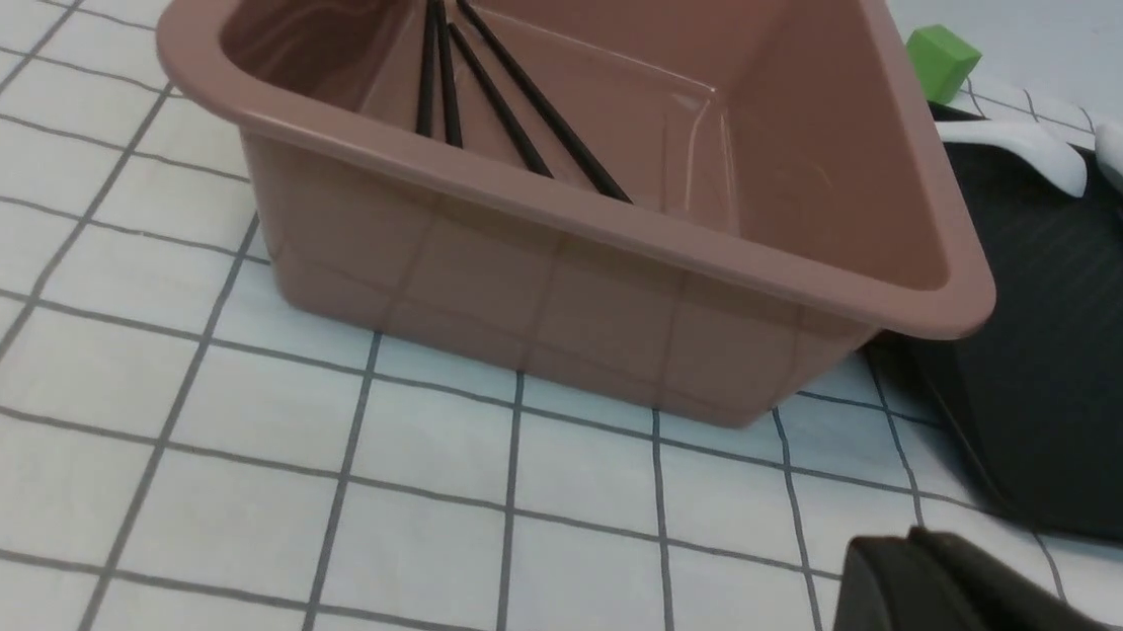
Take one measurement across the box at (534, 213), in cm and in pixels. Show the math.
True size ≈ 20.7 cm
Edges: (259, 213), (968, 213)
Size in pixels = 968 − 259 = 709 px
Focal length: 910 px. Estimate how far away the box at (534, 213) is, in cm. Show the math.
Depth = focal length × true size / size in pixels = 910 × 20.7 / 709 = 26.6 cm
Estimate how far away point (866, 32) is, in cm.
36.2
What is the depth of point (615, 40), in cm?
46.9
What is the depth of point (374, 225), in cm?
24.4
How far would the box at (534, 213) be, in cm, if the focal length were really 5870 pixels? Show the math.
Depth = focal length × true size / size in pixels = 5870 × 20.7 / 709 = 171.4 cm
